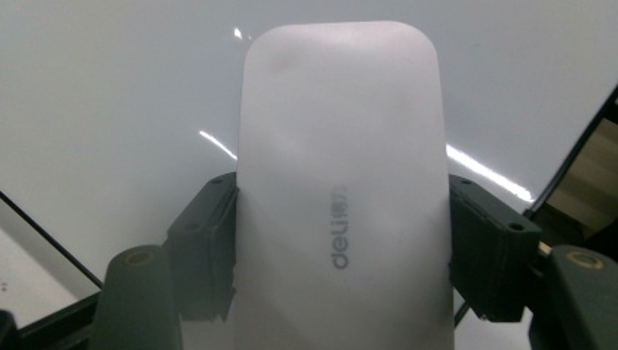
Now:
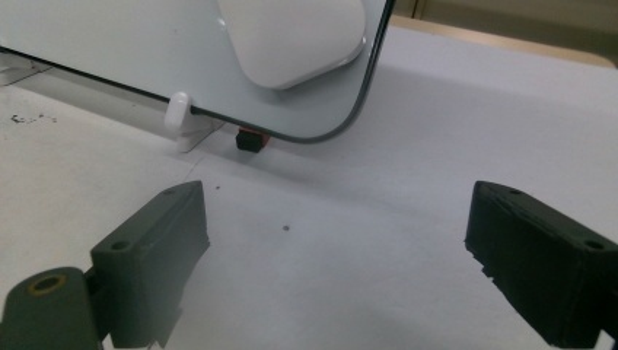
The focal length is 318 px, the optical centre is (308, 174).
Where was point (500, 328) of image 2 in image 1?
out of view
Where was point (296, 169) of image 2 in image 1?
out of view
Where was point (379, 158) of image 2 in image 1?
out of view
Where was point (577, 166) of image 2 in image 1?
out of view
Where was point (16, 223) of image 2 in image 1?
out of view
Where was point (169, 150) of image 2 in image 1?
out of view
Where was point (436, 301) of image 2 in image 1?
out of view
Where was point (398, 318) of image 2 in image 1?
out of view
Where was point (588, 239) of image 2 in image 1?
on the gripper
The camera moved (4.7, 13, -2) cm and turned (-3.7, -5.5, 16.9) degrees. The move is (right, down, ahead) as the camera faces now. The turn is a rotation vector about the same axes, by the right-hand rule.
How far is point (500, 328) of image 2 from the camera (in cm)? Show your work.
Match in image 1: out of view, so can't triangulate
Depth by eye ≈ 12.9 cm
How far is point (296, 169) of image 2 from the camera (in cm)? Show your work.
Match in image 1: out of view, so can't triangulate
Depth by eye ≈ 18.8 cm
